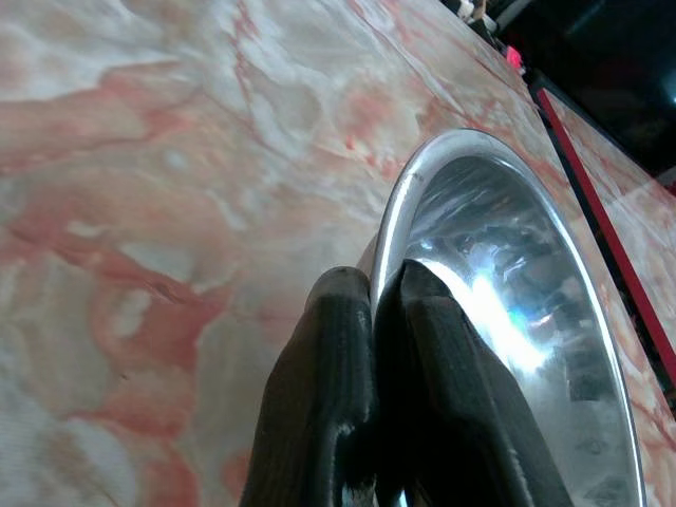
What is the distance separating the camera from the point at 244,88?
30.6 cm

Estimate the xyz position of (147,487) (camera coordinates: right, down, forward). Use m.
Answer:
(-0.068, 0.081, 0.151)

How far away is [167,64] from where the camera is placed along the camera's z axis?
0.27m

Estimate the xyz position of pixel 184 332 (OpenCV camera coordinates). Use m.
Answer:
(-0.069, 0.033, 0.188)

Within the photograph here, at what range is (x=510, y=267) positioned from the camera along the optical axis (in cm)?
19.6

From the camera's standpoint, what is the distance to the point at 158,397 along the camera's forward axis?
0.17 metres

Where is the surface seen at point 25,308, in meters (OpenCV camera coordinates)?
(-0.116, 0.019, 0.157)

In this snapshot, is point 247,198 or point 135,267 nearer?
point 135,267

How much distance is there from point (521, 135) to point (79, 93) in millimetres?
624

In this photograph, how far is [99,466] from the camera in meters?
0.15

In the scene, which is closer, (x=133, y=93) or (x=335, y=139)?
(x=133, y=93)

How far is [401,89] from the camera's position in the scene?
0.48 metres

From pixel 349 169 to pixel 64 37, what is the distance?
0.19 meters

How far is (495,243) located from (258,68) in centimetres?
23.9

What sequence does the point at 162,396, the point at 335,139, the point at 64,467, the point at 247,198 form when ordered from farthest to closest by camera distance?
1. the point at 335,139
2. the point at 247,198
3. the point at 162,396
4. the point at 64,467

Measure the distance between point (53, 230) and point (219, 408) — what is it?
0.10m

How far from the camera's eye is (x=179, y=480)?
0.516 ft

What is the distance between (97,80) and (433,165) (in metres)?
0.21

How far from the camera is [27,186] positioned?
0.594 ft

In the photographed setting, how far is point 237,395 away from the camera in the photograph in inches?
7.34

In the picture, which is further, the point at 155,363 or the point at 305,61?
the point at 305,61

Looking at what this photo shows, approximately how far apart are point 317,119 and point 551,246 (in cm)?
21.3

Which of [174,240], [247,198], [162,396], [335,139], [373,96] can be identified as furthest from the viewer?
[373,96]
